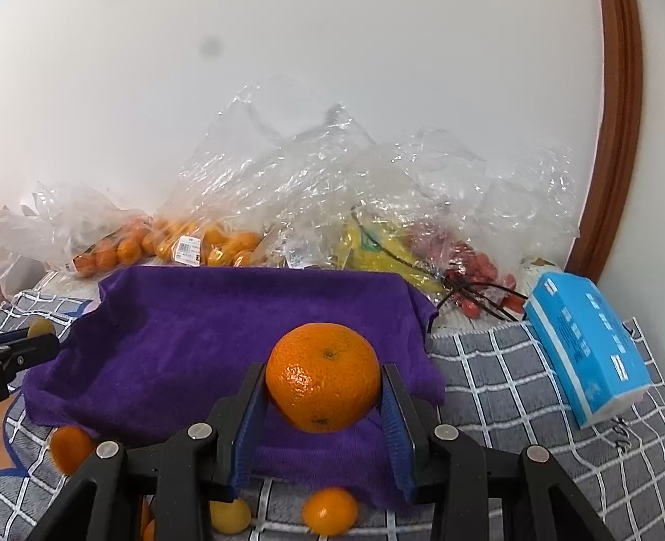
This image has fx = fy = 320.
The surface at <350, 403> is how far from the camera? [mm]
approximately 96 mm

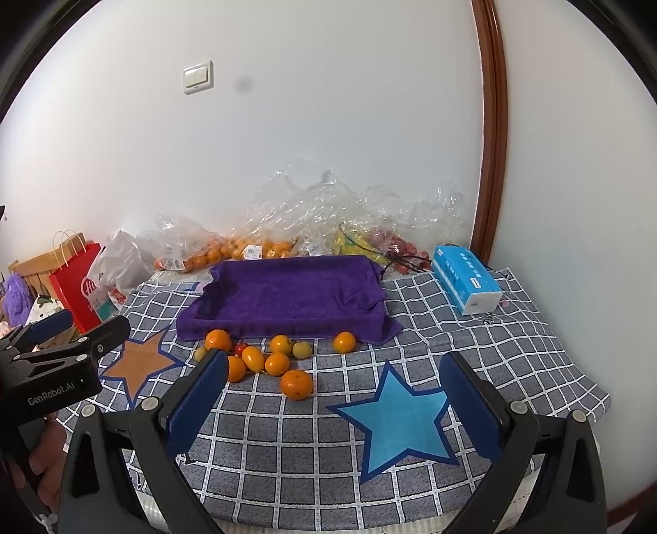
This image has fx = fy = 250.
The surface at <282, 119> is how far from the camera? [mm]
approximately 528 mm

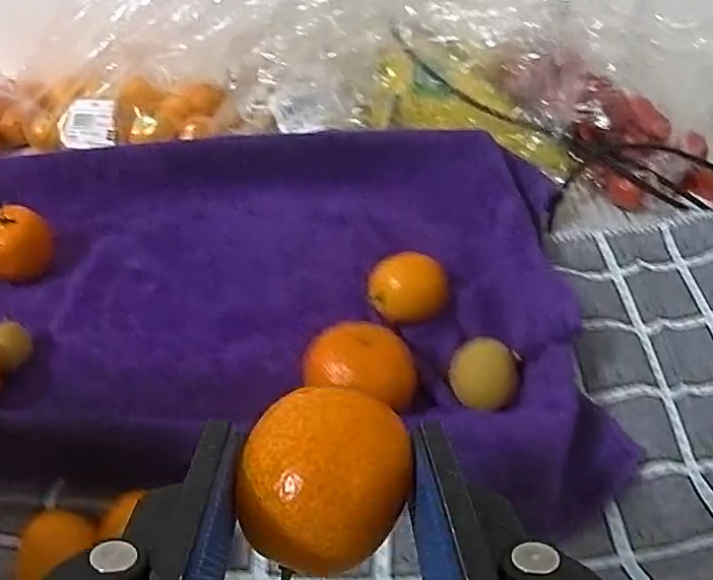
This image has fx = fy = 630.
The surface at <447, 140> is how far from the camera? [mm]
approximately 351 mm

